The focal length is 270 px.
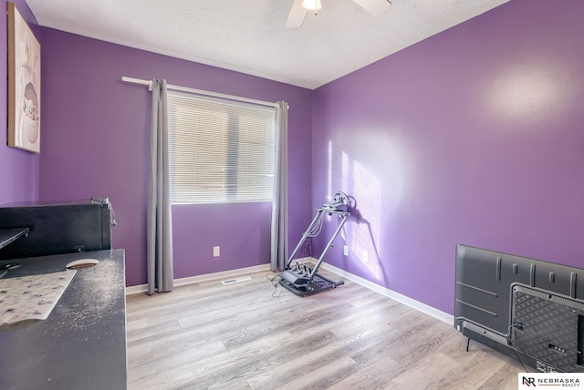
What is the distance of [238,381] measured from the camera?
1.64 m

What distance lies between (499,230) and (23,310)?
8.88 ft

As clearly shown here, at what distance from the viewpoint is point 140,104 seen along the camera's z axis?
2814mm

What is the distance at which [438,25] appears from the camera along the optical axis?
7.63ft

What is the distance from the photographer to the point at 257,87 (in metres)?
3.50

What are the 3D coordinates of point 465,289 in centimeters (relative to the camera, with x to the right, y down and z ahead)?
(125, 68, 197)

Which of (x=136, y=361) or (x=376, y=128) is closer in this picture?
(x=136, y=361)

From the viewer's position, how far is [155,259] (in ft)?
9.45

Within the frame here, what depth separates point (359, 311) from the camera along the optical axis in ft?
8.41

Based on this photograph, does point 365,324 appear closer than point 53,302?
No

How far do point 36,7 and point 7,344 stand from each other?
8.73 ft

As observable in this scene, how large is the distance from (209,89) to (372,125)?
1908mm

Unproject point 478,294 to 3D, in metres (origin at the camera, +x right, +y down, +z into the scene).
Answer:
(1.29, 0.69, 1.90)

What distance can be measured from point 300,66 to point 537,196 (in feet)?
8.41

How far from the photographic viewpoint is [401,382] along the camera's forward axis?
166cm

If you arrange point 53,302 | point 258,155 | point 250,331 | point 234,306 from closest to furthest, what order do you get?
point 53,302 → point 250,331 → point 234,306 → point 258,155

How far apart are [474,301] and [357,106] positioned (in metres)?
2.29

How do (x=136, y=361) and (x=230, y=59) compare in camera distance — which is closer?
(x=136, y=361)

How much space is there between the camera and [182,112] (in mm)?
3047

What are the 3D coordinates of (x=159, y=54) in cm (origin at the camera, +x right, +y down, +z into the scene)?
(-140, -148, 289)

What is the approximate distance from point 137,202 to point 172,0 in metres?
1.87

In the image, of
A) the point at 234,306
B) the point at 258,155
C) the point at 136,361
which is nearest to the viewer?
the point at 136,361

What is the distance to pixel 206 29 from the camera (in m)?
2.44
